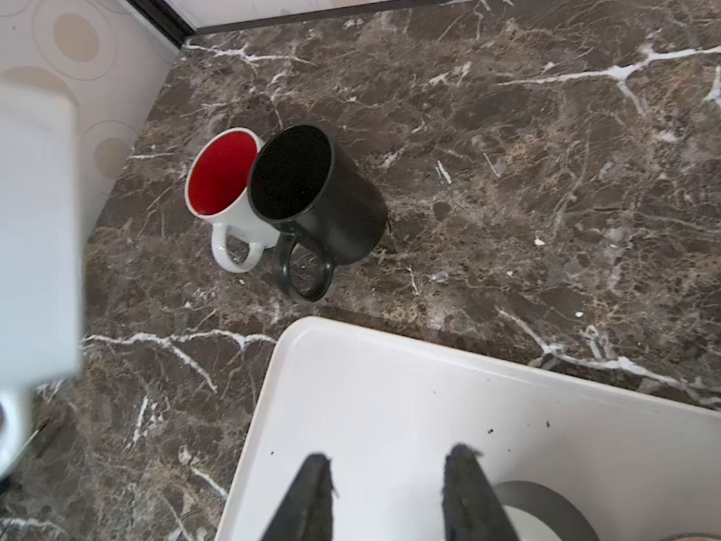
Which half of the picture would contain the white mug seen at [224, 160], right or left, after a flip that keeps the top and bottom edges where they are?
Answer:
right
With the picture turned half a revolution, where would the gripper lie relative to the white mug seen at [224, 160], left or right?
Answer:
left
